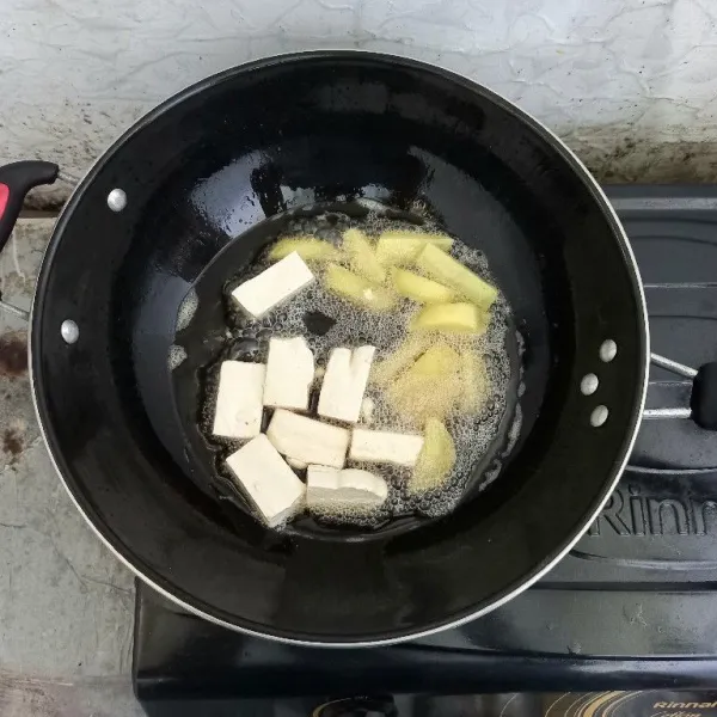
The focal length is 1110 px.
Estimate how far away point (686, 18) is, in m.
0.589
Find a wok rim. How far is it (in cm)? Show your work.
Position in the image: (539, 130)
Opposite edges: (51, 236), (635, 441)
Size in the image = √((635 - 51)² + (441 - 236)²) = 619 px
Physical size ≈ 30.9 cm
Distance from the camera = focal length × physical size / size in the image = 1110 × 30.9 / 619 = 55.4 cm
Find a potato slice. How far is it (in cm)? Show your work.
Position in the image: (406, 246)
Opposite edges: (377, 251), (451, 238)
Size in the image = √((451 - 377)² + (251 - 238)²) = 75 px
Physical size ≈ 4.3 cm
Distance from the camera = focal length × physical size / size in the image = 1110 × 4.3 / 75 = 63.6 cm
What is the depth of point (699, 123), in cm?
67.6
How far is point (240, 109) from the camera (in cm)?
59.1
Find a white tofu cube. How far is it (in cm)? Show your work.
Position in the image: (268, 480)
Opposite edges: (244, 446), (290, 516)
Size in the image = √((290 - 244)² + (516 - 446)²) = 84 px
Physical size ≈ 4.4 cm
Distance from the camera = focal length × physical size / size in the image = 1110 × 4.4 / 84 = 58.1 cm
